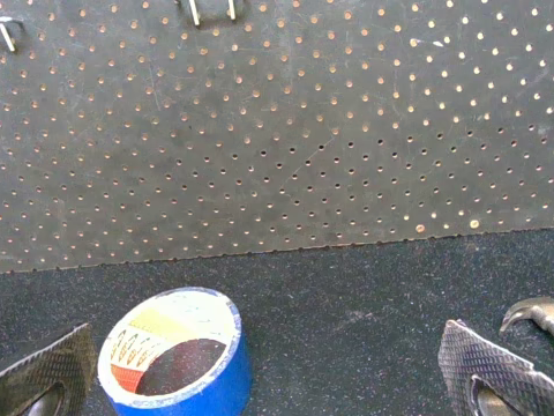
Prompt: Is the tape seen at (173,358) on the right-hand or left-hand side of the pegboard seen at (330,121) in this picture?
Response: left

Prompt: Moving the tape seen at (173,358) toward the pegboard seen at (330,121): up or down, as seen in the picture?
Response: up

